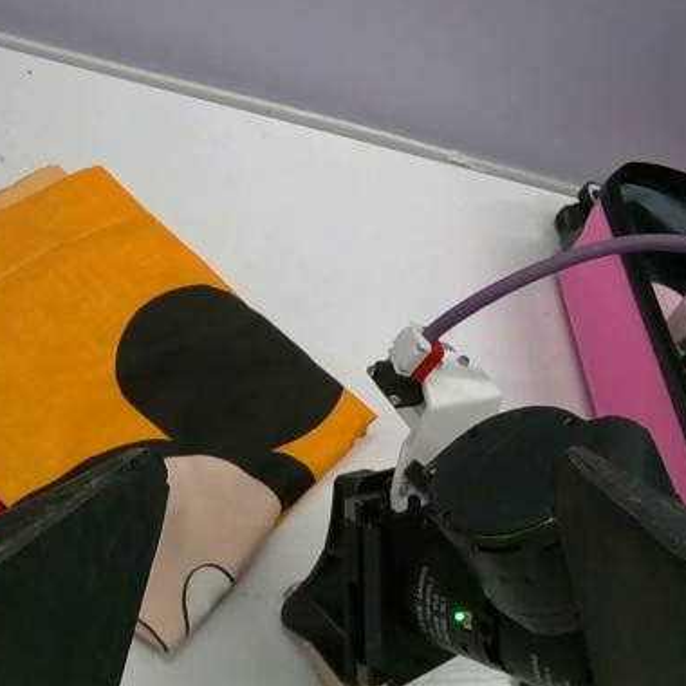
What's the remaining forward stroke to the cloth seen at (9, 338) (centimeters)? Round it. 20
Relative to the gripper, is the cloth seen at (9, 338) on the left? yes
